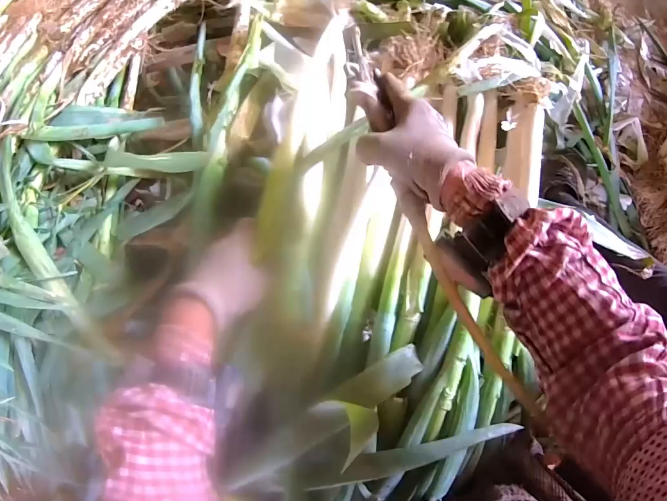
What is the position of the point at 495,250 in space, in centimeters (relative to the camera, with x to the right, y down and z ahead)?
(12.8, -0.1, 29.2)

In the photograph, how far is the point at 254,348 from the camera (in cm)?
37.3

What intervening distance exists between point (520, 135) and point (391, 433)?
370 millimetres

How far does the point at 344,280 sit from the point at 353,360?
87mm

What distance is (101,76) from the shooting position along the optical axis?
488 mm

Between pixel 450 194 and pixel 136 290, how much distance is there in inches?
18.52

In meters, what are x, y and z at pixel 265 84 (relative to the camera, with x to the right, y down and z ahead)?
(-0.103, -0.257, 0.566)

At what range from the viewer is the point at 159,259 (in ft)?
1.79

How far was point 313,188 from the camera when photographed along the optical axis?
453mm

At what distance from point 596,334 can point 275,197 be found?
334 millimetres

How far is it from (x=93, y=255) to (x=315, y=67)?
1.373 ft

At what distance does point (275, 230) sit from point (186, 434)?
226 mm

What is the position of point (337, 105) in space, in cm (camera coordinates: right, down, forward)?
(0.7, -19.3, 50.3)

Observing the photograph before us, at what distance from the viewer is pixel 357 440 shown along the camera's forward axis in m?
0.32

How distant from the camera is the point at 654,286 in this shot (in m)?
0.36

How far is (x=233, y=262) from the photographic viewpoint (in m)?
0.37

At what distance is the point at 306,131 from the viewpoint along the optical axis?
463mm

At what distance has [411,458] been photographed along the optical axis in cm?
33.6
